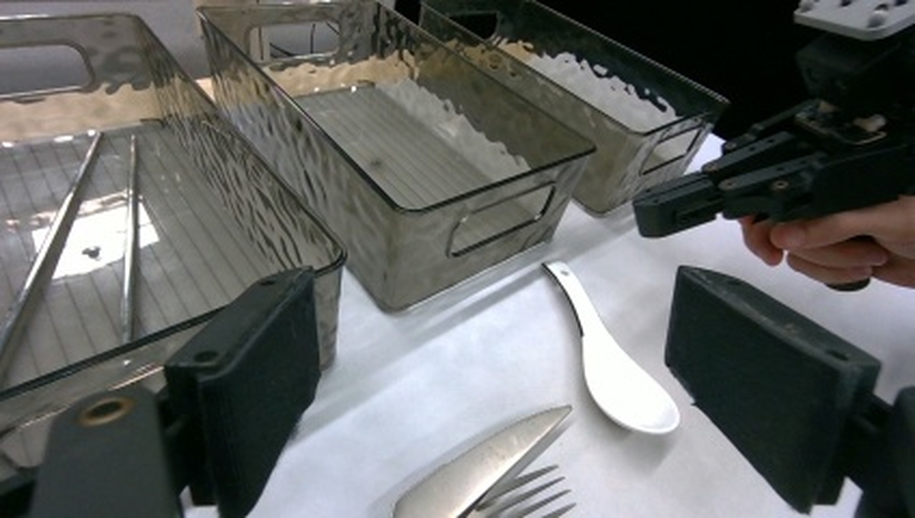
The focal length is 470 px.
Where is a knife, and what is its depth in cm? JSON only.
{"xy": [482, 467], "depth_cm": 21.0}
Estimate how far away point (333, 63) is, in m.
0.431
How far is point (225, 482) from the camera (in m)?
0.067
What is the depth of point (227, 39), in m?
0.309
